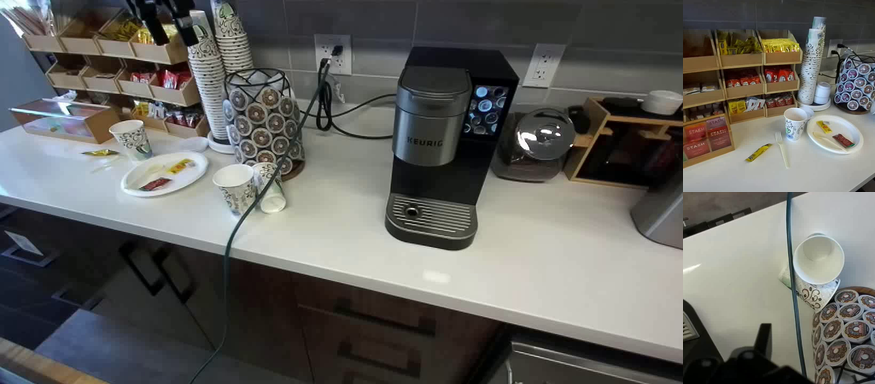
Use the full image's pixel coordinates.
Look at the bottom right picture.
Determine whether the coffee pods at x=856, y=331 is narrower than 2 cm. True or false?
false
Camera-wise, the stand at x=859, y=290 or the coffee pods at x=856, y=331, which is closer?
the coffee pods
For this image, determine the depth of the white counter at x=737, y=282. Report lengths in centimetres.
roughly 56.1 cm
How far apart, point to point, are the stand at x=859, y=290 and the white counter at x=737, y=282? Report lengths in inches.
roughly 11.1 in
